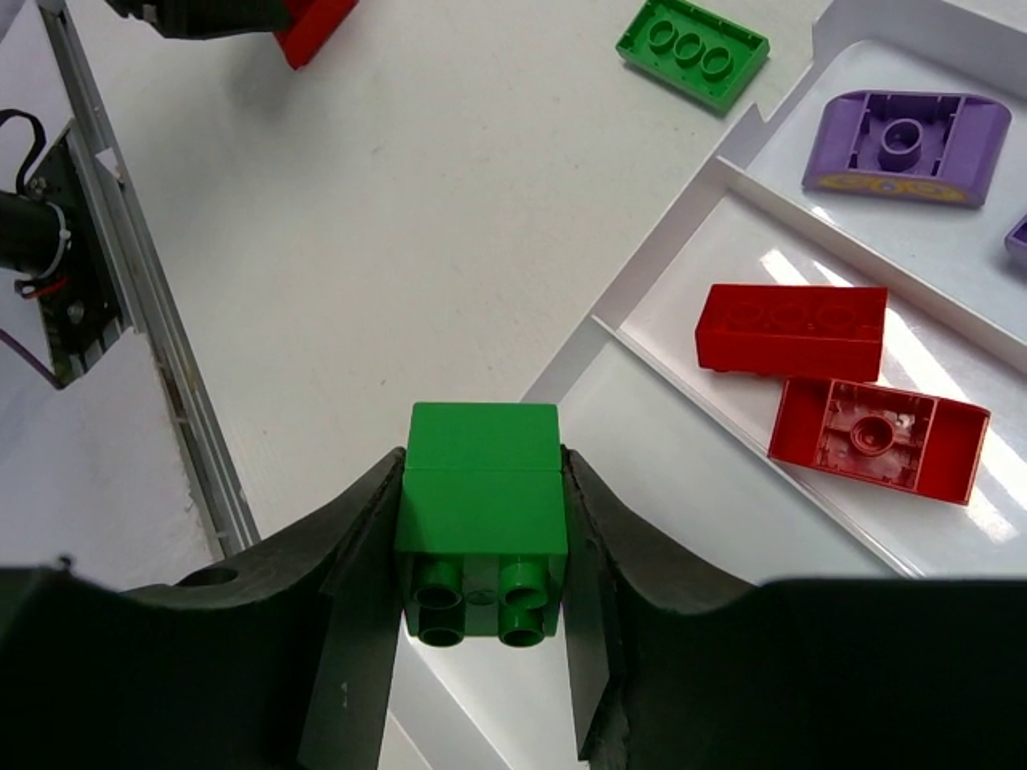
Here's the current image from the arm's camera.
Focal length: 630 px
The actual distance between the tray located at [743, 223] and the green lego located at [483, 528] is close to 21.1 cm.
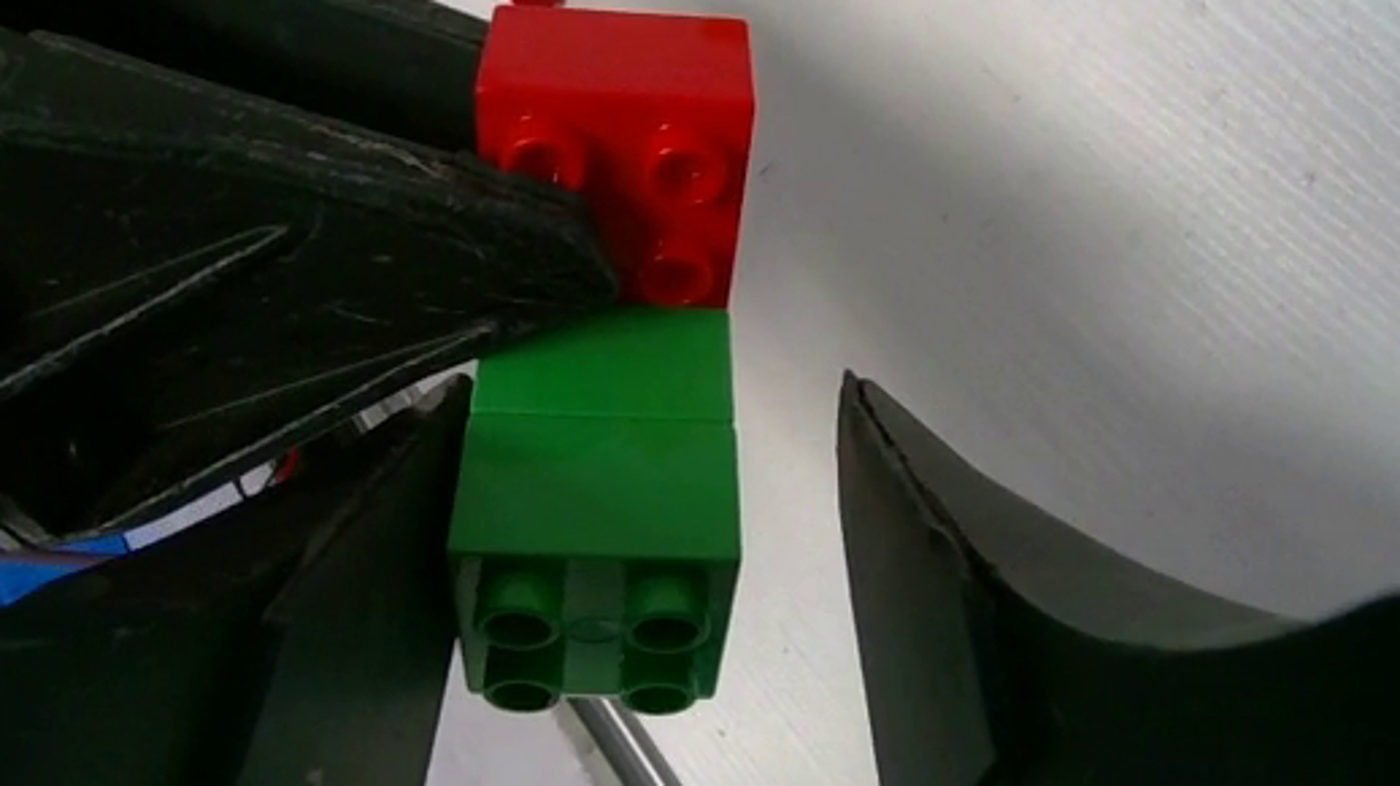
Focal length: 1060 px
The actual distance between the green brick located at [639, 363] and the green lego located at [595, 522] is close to 2.1 cm.
